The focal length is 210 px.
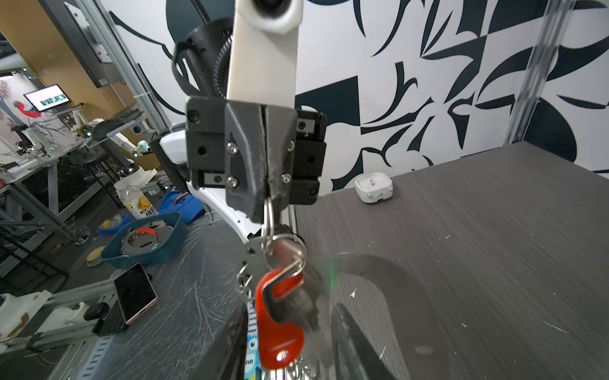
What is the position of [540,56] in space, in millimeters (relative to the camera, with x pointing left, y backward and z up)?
(-651, -556, 331)

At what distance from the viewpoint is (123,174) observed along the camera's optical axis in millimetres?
1056

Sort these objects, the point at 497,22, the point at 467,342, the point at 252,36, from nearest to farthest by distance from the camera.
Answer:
1. the point at 252,36
2. the point at 467,342
3. the point at 497,22

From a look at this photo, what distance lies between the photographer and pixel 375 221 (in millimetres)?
553

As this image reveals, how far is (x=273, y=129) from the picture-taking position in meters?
0.120

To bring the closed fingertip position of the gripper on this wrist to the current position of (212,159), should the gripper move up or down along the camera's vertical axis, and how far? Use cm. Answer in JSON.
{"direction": "up", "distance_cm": 7.3}

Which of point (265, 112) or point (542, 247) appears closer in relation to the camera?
point (265, 112)

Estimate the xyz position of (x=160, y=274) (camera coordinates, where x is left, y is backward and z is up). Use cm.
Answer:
(37.2, -61.0, -21.8)

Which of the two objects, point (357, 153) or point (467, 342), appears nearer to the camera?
point (467, 342)

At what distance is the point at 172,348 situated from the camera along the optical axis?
0.441 m

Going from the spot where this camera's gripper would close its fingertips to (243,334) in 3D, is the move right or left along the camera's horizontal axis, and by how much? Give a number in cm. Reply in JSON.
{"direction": "left", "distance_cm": 1.7}

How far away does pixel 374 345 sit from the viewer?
359mm

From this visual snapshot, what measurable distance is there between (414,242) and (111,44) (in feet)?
2.641

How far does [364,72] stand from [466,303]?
0.534 meters

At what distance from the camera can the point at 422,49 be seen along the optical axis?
548 millimetres

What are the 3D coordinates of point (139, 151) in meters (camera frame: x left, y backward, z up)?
(0.725, -1.024, 0.184)

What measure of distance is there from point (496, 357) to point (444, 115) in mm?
582

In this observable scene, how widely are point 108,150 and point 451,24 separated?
1.358m

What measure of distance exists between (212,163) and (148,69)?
0.554m

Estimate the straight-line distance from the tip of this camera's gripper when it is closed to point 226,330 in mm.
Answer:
28

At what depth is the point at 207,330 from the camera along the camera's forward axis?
452 millimetres

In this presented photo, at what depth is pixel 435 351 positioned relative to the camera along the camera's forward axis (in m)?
0.332

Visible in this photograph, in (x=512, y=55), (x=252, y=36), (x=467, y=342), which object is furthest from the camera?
(x=512, y=55)

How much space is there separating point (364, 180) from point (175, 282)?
59.3cm

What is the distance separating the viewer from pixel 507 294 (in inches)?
14.33

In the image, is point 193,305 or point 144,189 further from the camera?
point 144,189

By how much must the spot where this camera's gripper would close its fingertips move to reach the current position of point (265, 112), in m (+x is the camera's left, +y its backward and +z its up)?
(0.015, -0.034, 0.096)
